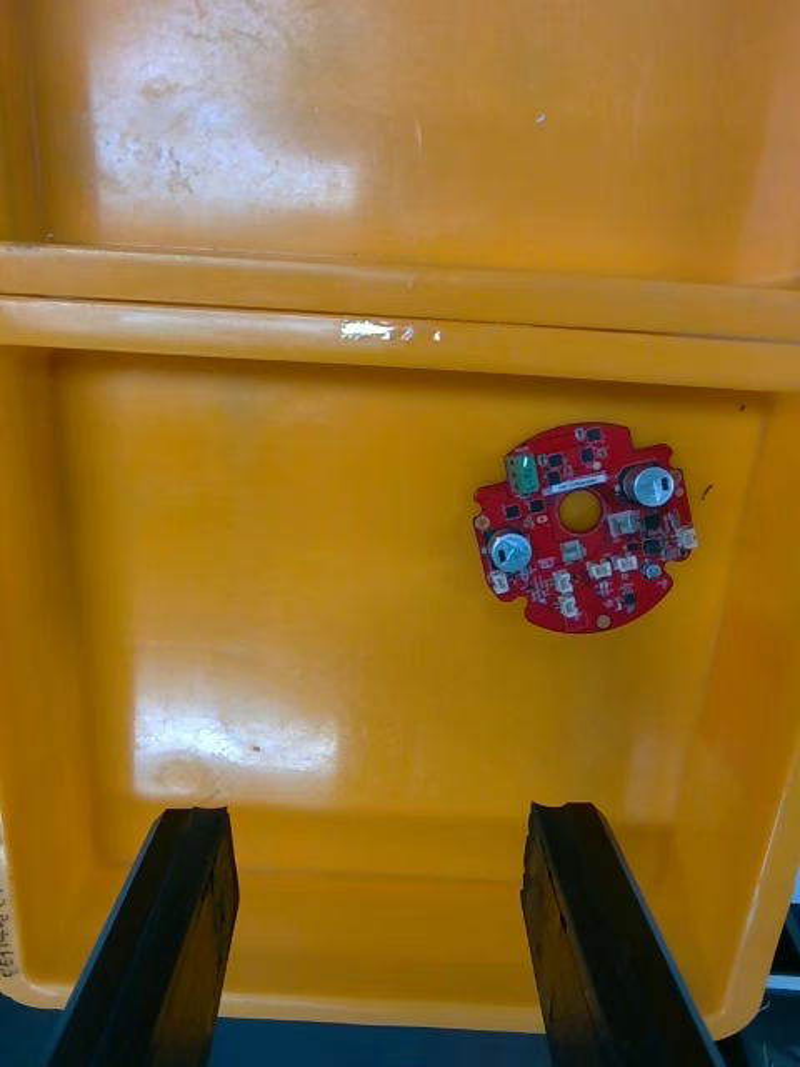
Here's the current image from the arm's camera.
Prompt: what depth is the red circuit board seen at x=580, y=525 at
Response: 283 mm or so.

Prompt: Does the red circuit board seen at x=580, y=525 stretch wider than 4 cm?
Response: yes

